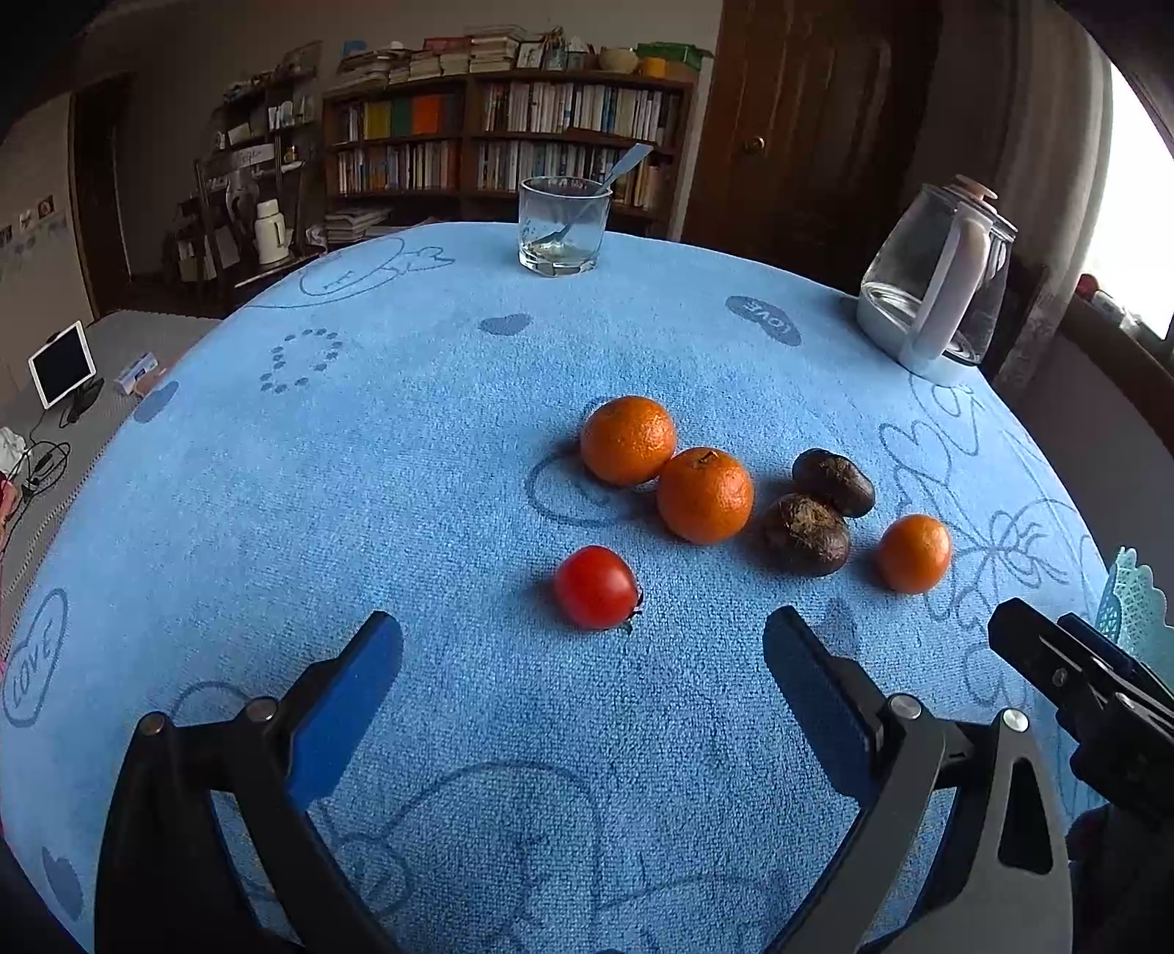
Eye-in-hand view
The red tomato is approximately 1.0 inches in width.
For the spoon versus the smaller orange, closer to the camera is the smaller orange.
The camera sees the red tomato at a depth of 5.4 inches.
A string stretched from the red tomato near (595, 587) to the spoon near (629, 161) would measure 11.6 inches.
